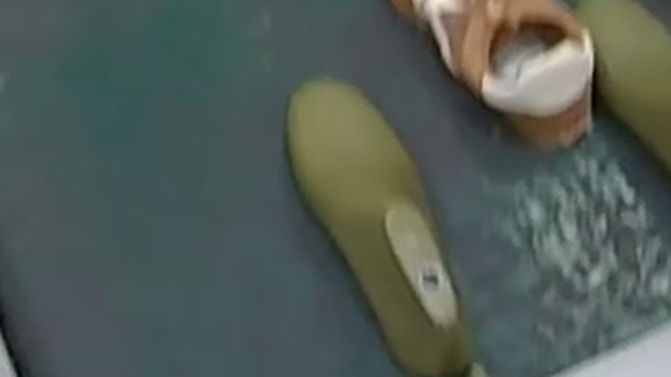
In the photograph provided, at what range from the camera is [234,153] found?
0.88 m

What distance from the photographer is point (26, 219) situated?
0.85 metres

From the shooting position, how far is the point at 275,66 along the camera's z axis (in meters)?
0.93

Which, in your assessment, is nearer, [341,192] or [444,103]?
[341,192]

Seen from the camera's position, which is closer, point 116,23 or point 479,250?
point 479,250

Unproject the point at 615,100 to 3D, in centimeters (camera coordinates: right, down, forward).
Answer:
(21.1, -6.6, 85.9)

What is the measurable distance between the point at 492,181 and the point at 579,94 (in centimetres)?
9.3

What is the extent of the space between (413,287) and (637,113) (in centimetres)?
24.3

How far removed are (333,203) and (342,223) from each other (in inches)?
0.66

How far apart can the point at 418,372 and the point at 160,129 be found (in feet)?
0.94

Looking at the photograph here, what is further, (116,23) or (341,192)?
(116,23)

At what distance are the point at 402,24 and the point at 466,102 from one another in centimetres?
9.7

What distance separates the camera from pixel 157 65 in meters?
0.94

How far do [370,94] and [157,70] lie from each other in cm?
16.9

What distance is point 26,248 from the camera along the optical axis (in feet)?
2.76

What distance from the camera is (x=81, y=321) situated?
0.80 meters

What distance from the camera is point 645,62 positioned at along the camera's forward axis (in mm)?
837

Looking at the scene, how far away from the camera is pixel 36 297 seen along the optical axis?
0.82 m

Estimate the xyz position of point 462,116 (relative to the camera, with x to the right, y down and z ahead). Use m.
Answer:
(0.099, -0.056, 0.899)

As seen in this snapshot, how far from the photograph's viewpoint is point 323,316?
0.79 meters

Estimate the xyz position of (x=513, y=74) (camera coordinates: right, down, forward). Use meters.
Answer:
(0.132, -0.084, 0.848)
